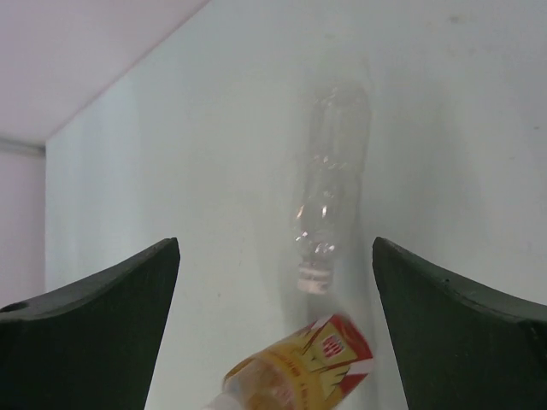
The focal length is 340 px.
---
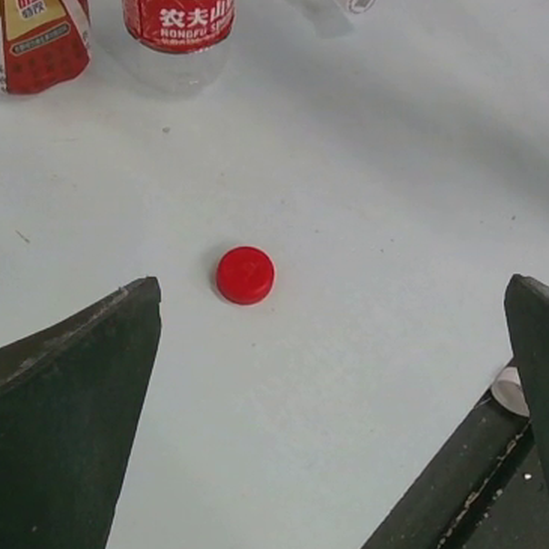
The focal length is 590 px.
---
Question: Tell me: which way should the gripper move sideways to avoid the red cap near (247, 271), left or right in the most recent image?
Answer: right

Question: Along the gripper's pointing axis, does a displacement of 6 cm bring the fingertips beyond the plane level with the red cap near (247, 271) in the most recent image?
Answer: no

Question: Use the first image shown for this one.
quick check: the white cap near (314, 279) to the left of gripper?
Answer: no

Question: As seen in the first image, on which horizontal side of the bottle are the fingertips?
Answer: left

